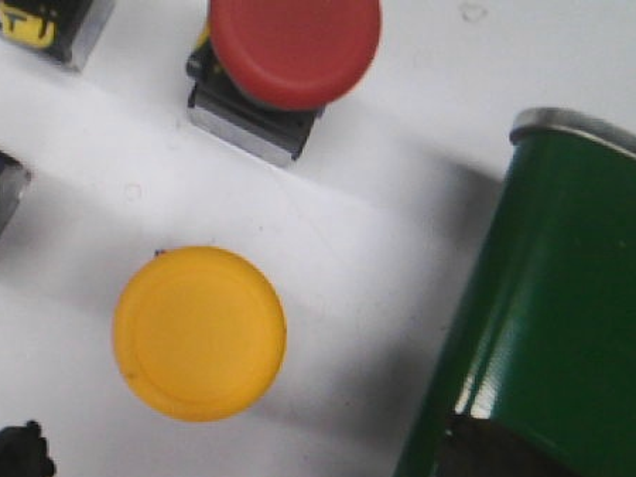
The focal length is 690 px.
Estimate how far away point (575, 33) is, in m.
0.240
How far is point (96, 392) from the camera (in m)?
0.223
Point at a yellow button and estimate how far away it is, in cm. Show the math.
Location: (199, 324)
Opposite edges: (199, 248), (199, 421)
Apparent size = 421 - 248 = 173 px
Actual size ≈ 3.8 cm
Depth = focal length · actual size / apparent size = 690 · 3.8 / 173 = 15.2 cm
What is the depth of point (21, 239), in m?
0.219
